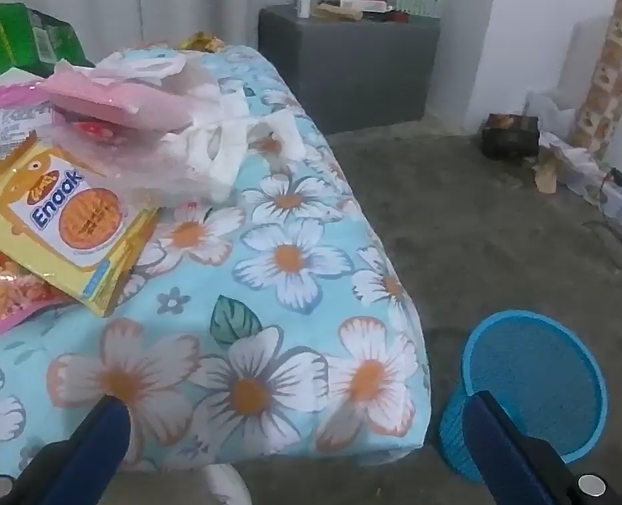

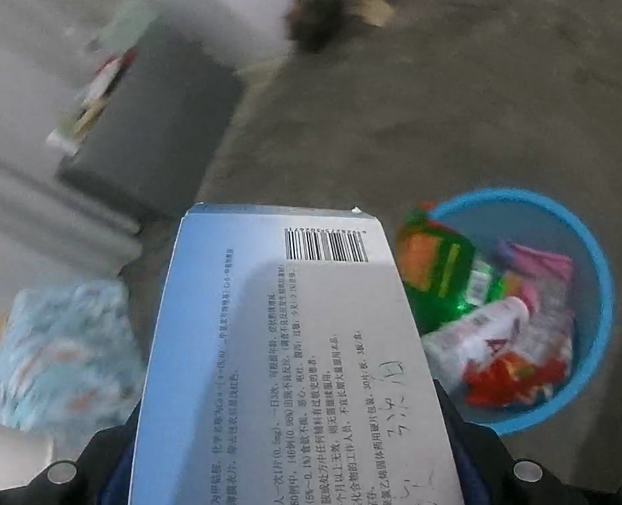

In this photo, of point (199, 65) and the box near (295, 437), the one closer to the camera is the box near (295, 437).
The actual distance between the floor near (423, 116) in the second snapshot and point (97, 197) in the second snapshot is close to 103.1 cm.
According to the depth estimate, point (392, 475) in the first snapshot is 57.6 cm from the camera.
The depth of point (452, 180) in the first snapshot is 121.0 cm.
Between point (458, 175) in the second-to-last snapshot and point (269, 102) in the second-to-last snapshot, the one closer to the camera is point (269, 102) in the second-to-last snapshot.
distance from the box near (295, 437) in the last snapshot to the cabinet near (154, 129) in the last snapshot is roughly 125.7 cm
